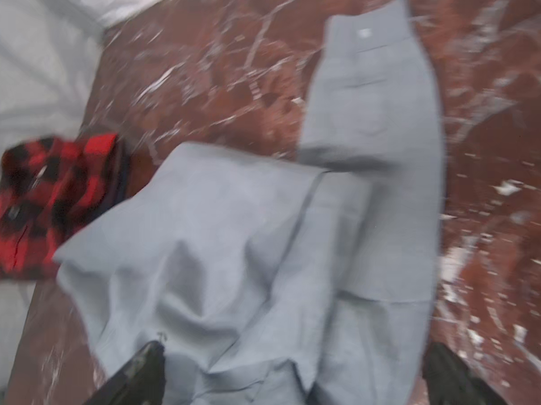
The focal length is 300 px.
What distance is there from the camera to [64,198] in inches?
17.10

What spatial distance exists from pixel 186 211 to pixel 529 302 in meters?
0.297

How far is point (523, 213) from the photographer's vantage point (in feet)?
0.717

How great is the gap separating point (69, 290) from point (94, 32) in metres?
0.633

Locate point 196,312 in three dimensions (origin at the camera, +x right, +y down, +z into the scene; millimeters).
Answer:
(-62, 88, 270)

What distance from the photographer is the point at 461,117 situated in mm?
257

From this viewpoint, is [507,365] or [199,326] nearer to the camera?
[507,365]

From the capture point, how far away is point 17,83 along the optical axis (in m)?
0.621

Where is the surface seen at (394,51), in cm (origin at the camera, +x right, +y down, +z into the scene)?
(12.9, -14.6, 29.5)

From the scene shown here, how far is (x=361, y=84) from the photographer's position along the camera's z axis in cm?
31.1

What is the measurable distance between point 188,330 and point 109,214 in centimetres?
16.5

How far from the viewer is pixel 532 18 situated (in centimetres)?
24.1

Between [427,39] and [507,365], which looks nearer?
[507,365]

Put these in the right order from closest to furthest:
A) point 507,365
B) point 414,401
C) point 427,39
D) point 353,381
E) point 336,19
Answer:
point 507,365 → point 414,401 → point 353,381 → point 427,39 → point 336,19

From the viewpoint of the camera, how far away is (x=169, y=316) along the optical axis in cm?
27.1

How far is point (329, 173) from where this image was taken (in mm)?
253

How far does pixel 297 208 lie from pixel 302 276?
51 mm

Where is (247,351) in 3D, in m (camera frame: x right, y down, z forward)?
(-0.017, 0.113, 0.254)

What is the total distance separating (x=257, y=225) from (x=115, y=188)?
0.316 metres

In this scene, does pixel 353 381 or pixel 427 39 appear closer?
pixel 353 381

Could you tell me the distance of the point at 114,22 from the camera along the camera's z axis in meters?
0.714

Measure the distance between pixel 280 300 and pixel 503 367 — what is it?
166 millimetres

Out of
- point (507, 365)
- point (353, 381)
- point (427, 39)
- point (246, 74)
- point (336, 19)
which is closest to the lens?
point (507, 365)
